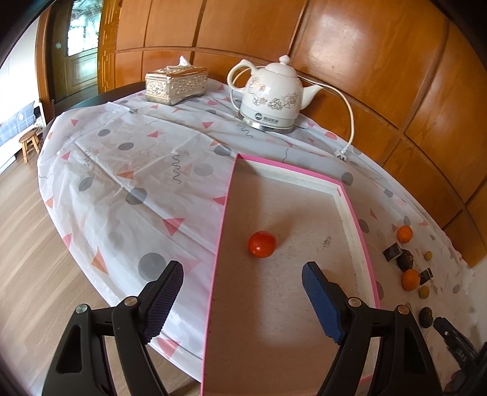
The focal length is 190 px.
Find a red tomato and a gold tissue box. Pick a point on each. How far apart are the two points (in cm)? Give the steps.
Red tomato: pixel (262, 244), depth: about 18.6 cm
Gold tissue box: pixel (173, 84), depth: about 38.6 cm
Offset in the image plane: about 42.2 cm
Depth offset = 38.6 - 18.6 = 20.0 cm
Total distance = sqrt(offset in the image plane^2 + depth offset^2) = sqrt(42.2^2 + 20.0^2) = 46.7 cm
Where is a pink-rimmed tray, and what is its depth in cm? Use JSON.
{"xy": [268, 344], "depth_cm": 14.1}
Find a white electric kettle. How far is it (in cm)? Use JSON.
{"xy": [274, 97], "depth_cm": 35.4}
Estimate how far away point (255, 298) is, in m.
0.168
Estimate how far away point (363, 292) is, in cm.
18.2
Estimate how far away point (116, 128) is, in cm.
31.7
